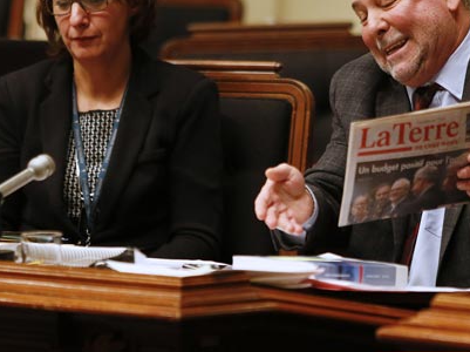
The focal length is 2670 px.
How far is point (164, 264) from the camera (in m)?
4.197
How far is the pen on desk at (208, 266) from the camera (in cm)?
437.9
